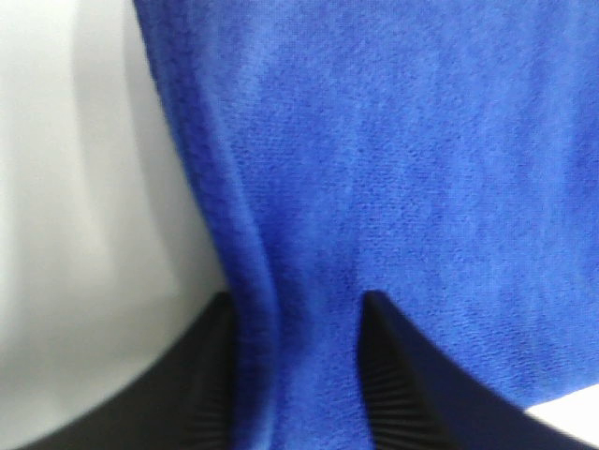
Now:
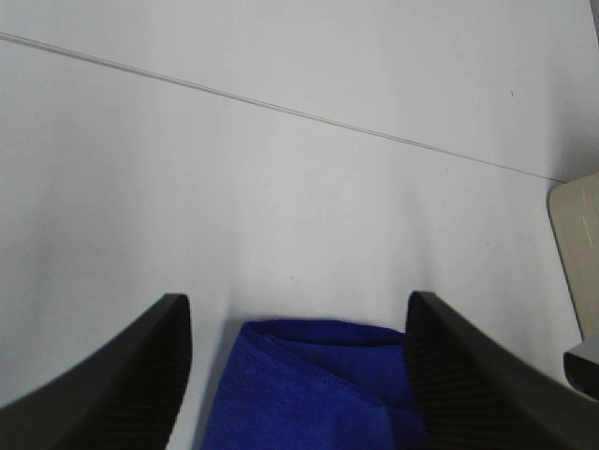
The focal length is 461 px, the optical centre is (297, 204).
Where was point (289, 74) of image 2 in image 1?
out of view
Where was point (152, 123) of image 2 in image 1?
out of view
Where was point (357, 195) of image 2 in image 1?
out of view
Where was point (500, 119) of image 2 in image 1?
out of view
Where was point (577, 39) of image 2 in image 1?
out of view
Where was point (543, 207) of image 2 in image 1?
out of view
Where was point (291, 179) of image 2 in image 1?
out of view
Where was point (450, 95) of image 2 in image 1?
out of view
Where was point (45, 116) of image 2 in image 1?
out of view
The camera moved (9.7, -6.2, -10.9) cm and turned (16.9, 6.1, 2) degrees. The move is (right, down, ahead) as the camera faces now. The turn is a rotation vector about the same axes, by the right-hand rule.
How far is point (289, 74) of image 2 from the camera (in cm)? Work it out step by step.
In image 1: out of view, so can't triangulate
Depth ≈ 35.6 cm
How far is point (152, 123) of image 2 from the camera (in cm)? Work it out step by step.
In image 1: out of view, so can't triangulate
Depth ≈ 28.8 cm
